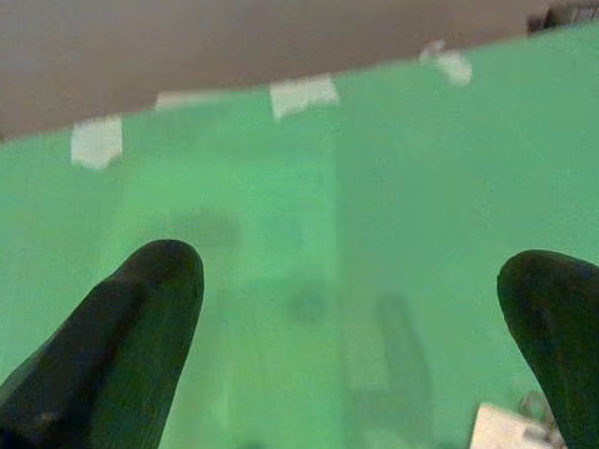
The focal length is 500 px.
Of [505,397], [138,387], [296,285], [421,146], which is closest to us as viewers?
[138,387]

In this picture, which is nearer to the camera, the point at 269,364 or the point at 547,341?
the point at 547,341

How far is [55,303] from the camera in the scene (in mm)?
247

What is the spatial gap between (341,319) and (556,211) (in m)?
0.12

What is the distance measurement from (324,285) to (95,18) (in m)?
0.45

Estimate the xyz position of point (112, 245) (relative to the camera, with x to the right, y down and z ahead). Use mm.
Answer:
(-98, 11, 266)

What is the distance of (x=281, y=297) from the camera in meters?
0.23

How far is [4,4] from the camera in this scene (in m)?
0.51

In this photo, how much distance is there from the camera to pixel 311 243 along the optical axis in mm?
247

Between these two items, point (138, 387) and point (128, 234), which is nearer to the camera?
point (138, 387)

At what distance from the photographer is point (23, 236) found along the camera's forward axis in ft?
0.92

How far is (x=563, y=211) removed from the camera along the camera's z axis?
23.7 cm

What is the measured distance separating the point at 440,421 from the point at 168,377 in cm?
13.5

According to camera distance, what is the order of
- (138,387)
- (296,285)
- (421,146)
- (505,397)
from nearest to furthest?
1. (138,387)
2. (505,397)
3. (296,285)
4. (421,146)

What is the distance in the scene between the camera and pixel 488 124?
28.2 centimetres

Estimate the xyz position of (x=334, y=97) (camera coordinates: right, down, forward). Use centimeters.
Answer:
(2.2, -8.1, 31.8)

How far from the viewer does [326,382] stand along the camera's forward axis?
20.1 centimetres

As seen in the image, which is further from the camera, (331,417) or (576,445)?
(331,417)

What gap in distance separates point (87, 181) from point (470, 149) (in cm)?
22.4

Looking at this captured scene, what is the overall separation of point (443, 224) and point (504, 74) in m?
0.13

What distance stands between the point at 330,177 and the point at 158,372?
20.5 cm

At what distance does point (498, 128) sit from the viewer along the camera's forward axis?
28.0 cm

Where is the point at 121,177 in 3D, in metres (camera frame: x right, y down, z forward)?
(-0.105, -0.028, 0.299)
